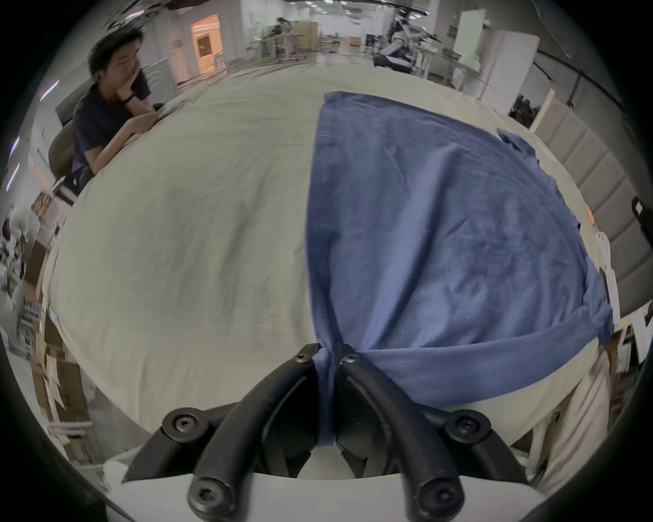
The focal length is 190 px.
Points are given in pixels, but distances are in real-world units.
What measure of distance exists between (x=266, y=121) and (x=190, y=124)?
0.155m

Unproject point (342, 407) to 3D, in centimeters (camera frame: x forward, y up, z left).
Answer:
(7.8, -7.2, -0.8)

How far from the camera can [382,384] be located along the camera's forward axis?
6.7cm

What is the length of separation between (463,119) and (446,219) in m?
0.339

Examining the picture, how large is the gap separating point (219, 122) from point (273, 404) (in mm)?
332

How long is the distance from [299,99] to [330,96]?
54 mm

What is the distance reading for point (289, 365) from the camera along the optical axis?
83 mm

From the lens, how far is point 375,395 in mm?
62

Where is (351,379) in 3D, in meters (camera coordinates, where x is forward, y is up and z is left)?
(0.074, -0.051, -0.011)

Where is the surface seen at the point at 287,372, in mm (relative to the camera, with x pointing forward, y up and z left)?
(77, -50, 18)

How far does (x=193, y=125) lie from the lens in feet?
0.692

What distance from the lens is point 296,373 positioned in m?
0.077

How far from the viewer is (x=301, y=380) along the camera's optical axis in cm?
7.5

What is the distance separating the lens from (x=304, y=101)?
0.775 feet

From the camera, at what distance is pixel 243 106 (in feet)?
0.758

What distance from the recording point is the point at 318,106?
0.234m

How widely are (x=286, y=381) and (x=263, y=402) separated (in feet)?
0.052
